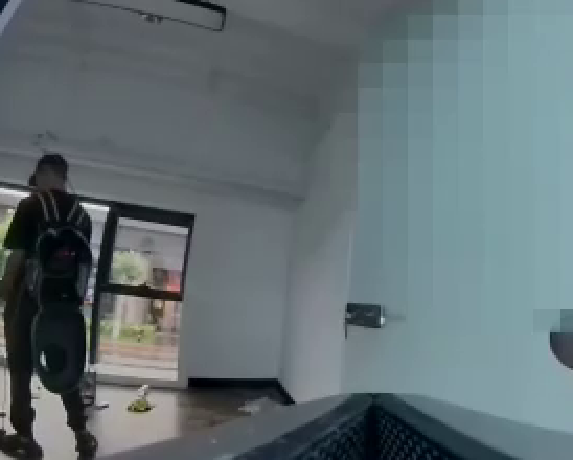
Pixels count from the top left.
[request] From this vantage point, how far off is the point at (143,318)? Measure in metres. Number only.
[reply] 3.18
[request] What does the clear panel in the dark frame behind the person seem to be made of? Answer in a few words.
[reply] Glass, it seems
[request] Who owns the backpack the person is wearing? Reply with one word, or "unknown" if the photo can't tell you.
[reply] Unknown
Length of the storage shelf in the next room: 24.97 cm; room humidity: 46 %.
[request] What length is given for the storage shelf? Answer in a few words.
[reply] 24.97 cm
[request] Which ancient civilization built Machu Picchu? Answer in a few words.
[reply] The Inca
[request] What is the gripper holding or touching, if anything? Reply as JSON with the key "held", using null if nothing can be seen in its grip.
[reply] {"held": null}
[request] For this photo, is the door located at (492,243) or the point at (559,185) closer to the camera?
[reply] point at (559,185)
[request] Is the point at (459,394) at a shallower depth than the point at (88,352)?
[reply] yep
